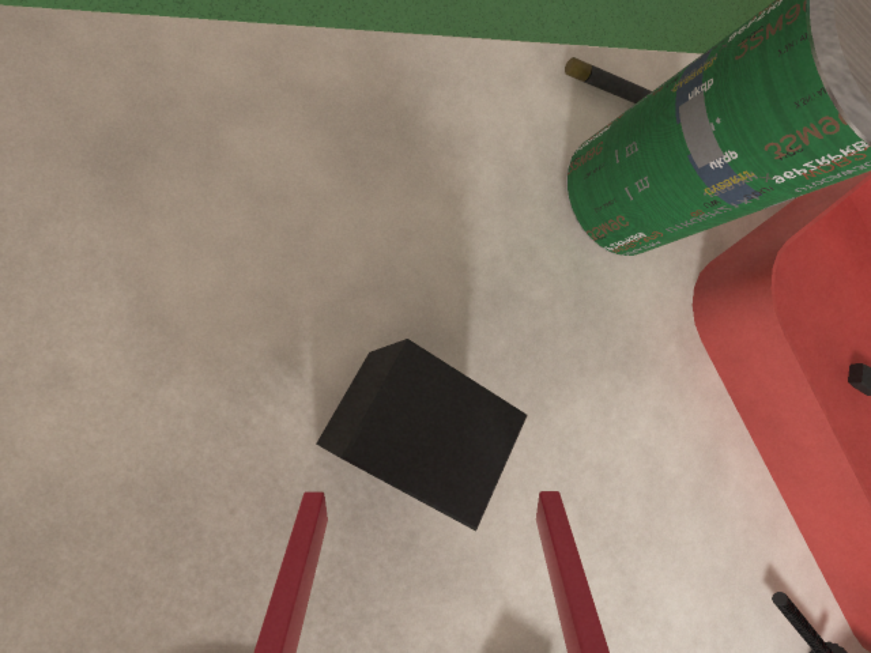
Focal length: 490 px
<question>How big a vertical shift, in the gripper frame, aims the gripper at the pen (inches)? Leave out the unit. Positive means down.</question>
<answer>-4.5</answer>
<question>up or down, gripper frame, gripper line to the bolt, how far
Give it in inches. Leave out the unit. Count down as positive.</question>
<answer>+5.5</answer>
<question>With depth held fixed, what translation aligns the gripper with the block (inches)? Leave out the unit. Positive means right and down.</question>
<answer>(-0.1, -0.6)</answer>
<question>What's the hand-relative offset to the can (inches)? Leave out the unit. Use signs: + is right and down and forward.</question>
<answer>(+4.1, -3.9, +2.8)</answer>
